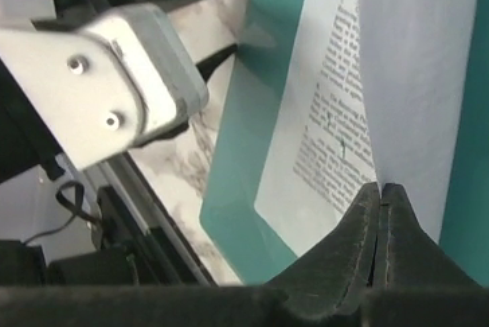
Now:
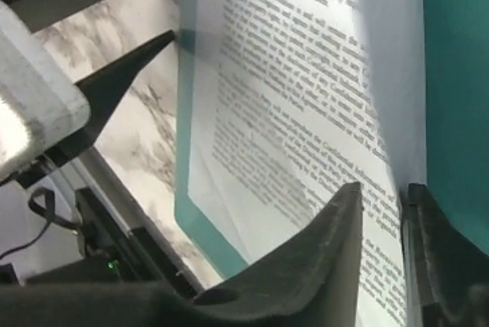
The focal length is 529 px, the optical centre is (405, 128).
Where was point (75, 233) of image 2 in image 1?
[92, 227]
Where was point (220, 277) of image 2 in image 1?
[238, 275]
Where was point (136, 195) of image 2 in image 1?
[162, 197]
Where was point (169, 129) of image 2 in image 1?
[209, 142]
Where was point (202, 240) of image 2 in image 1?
[224, 241]
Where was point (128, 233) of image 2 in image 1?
[146, 231]
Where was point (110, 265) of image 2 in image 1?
[128, 258]
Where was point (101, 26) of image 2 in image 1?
hidden
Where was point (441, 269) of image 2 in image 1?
on the gripper
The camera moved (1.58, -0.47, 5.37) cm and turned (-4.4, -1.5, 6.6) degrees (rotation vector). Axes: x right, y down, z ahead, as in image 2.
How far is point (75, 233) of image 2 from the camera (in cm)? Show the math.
Match in image 1: (92, 227)
Lens distortion: small
With the camera's turn undone = (92, 227) rotated by (4.4, 1.5, -6.6) degrees = (125, 218)
Parallax in x = 125 − 75 = 50 px
Pixels from centre = 125 − 405 = -280 px
Depth = (focal length × move right − pixels from centre × move ahead) / parallax = (529 × 1.58 − (-280) × 5.37) / 50 = (835.82 − (-1503.6)) / 50 = 2339.42 / 50 = 46.8 cm
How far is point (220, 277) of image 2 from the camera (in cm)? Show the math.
Match in image 1: (238, 275)
Lens distortion: small
With the camera's turn undone = (238, 275) rotated by (4.4, 1.5, -6.6) degrees = (271, 248)
Parallax in x = 271 − 220 = 51 px
Pixels from centre = 271 − 405 = -134 px
Depth = (focal length × move right − pixels from centre × move ahead) / parallax = (529 × 1.58 − (-134) × 5.37) / 51 = (835.82 − (-719.58)) / 51 = 1555.4 / 51 = 30.5 cm
